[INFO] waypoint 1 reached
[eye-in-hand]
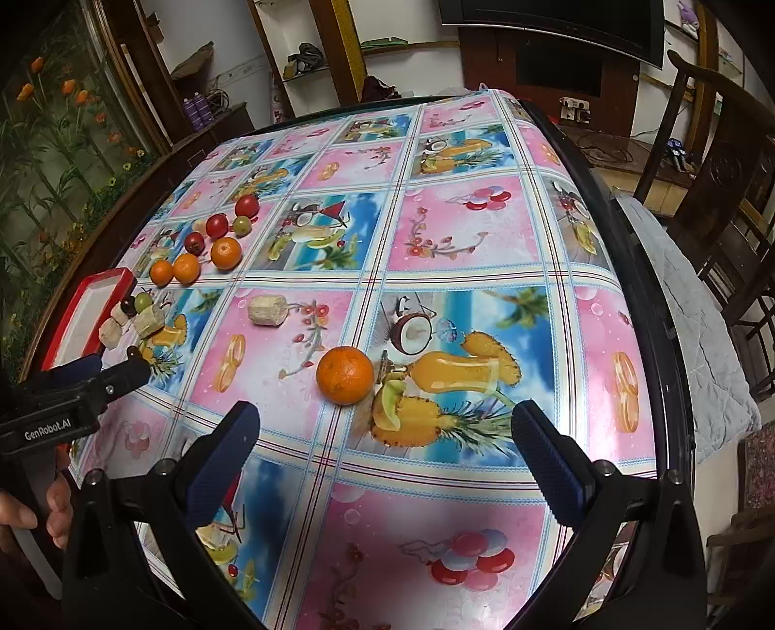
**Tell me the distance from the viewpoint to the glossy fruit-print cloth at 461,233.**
About 23.9cm from the camera.

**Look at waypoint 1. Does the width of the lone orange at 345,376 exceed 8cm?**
nope

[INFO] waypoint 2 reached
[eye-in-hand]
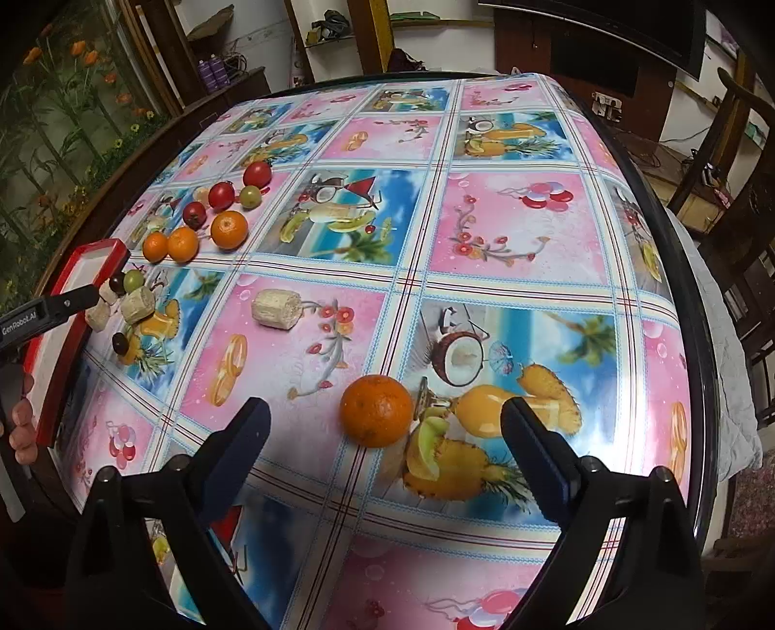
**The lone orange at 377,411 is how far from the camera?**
Maybe 12.5cm.

